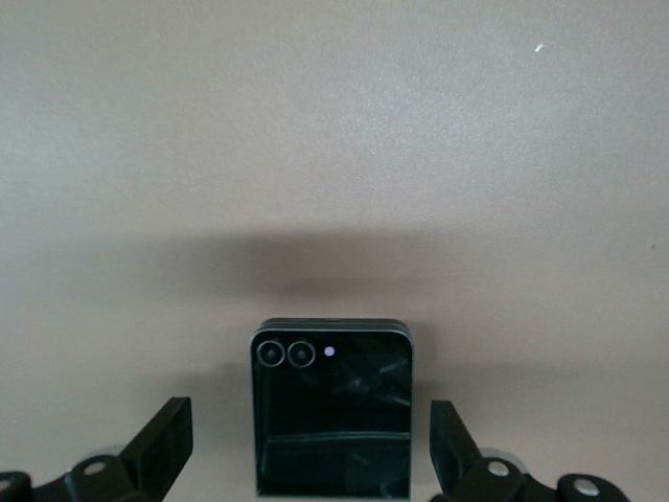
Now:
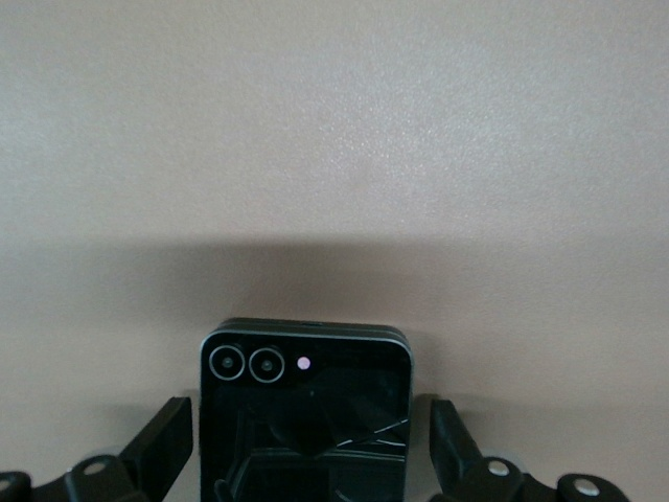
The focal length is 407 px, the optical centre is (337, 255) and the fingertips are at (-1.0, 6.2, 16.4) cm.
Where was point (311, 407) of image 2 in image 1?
[336, 386]
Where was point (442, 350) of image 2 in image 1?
[442, 330]
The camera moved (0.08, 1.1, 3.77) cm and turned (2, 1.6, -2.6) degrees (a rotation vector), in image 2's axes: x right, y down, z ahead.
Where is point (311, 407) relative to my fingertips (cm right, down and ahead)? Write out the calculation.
Match in image 1: (336, 386)
Lens distortion: small
Without the rotation = (336, 386) rotated by (-2, -1.6, 2.6) degrees = (318, 402)
Disparity in x = 318 - 311 = 7 px, too small to triangulate
Depth by eye: about 13.4 cm
Right of the camera = (x - centre x) * depth / focal length = (311 - 337) * 13.4 / 407 = -0.9 cm
Down from the camera = (y - centre y) * depth / focal length = (407 - 255) * 13.4 / 407 = 5.0 cm
From the fingertips = (right, down, depth) - fingertips = (-0.9, 5.0, 13.4) - (-1.0, 6.2, 16.4) = (0.1, -1.2, -3.0) cm
Is that point where the fingertips would close? maybe
